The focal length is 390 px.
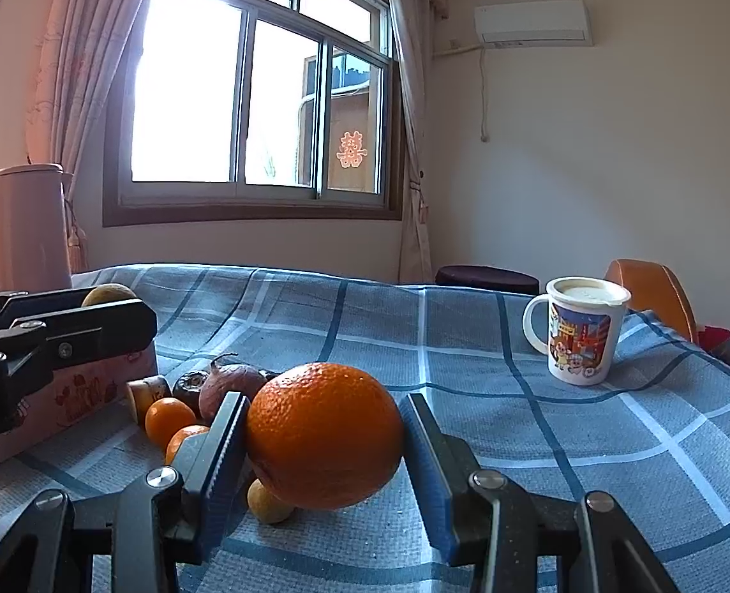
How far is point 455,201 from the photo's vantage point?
258.5cm

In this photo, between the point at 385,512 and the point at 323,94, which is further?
the point at 323,94

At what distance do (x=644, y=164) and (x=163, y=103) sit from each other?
249.3 cm

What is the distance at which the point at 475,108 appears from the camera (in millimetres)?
2373

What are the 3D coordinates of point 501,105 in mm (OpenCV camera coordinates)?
(931, -1250, 2257)

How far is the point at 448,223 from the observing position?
8.676 feet

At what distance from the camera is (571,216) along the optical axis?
7.000 feet

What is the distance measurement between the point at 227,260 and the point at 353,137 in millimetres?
1180

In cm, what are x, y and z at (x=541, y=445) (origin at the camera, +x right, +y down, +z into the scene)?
(13.6, 11.0, 26.0)

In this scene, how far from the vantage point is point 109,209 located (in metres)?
1.08

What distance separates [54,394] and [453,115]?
275.7cm

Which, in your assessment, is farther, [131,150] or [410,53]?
[410,53]

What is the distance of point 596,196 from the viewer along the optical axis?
2.01m

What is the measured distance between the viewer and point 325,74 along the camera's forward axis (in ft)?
6.00

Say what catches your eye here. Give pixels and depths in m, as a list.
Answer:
- mug (582, 337): 0.348 m

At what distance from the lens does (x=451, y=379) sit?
368mm

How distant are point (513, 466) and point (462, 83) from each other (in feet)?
8.98

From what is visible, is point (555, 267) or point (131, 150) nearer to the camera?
point (131, 150)
